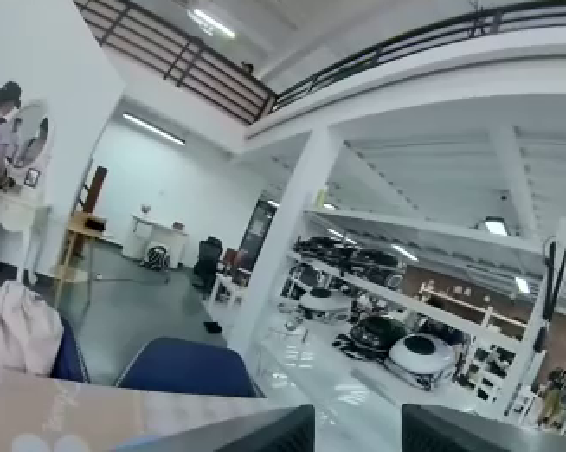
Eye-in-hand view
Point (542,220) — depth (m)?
Around 2.06m

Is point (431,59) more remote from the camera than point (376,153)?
No

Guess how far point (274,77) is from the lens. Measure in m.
Around 6.59m

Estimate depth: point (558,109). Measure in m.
Around 0.86m

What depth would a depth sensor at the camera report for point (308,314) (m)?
Around 1.83m

